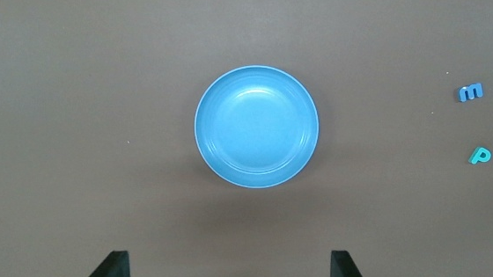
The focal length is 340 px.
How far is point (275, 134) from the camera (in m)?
0.559
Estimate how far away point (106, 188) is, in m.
0.583
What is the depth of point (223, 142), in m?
0.560
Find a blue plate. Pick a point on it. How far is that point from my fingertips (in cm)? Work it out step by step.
Where the fingertips would meet: at (231, 258), depth: about 16.4 cm
Blue plate: at (256, 119), depth: about 55.5 cm
Ahead = object depth - fingertip depth = 55.5 - 16.4 = 39.1 cm
Right of the fingertips: about 1.7 cm
Down from the fingertips: about -7.9 cm
Straight-line distance = sqrt(ahead^2 + right^2 + down^2) = sqrt(39.1^2 + 1.7^2 + (-7.9)^2) = 39.9 cm
